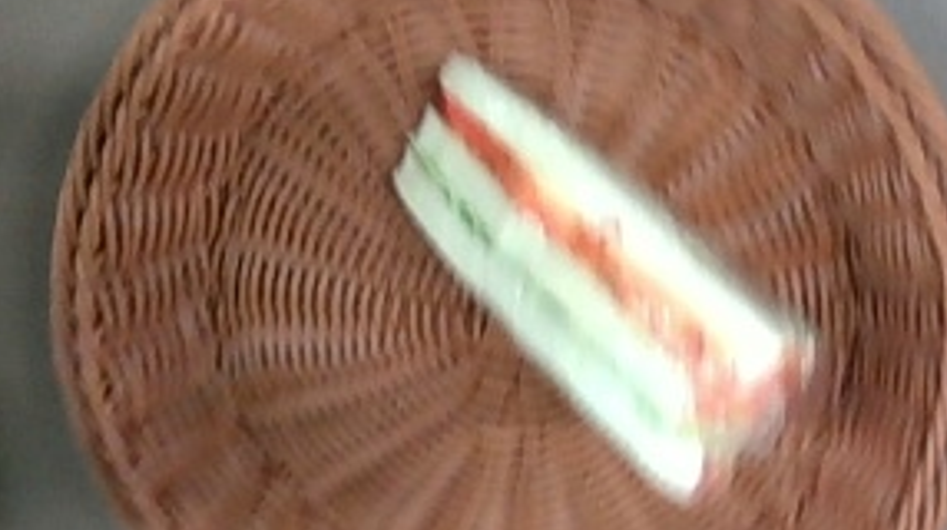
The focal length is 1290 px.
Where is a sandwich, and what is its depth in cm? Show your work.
Pixel: (594, 273)
Edge pixels: (523, 350), (649, 201)
Size in the image = √((649 − 523)² + (350 − 201)²) = 195 px
Real size ≈ 5.3 cm
Depth = focal length × real size / size in the image = 1290 × 5.3 / 195 = 35.1 cm
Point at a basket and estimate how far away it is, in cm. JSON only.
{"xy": [246, 438], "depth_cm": 45.1}
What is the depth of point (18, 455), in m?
0.47
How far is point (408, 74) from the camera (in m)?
0.40
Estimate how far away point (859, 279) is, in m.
0.42
